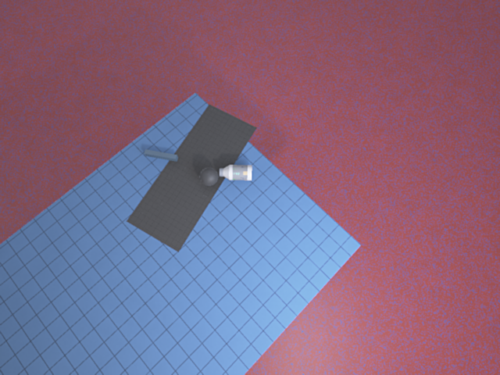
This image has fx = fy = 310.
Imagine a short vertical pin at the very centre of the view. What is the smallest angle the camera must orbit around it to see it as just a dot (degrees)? 19 degrees
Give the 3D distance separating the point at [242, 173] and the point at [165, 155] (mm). 304mm
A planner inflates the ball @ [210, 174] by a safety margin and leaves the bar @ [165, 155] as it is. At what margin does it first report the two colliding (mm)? 116mm
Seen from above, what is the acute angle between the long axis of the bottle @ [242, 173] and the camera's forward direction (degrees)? 90 degrees
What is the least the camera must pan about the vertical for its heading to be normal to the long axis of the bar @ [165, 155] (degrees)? 11 degrees
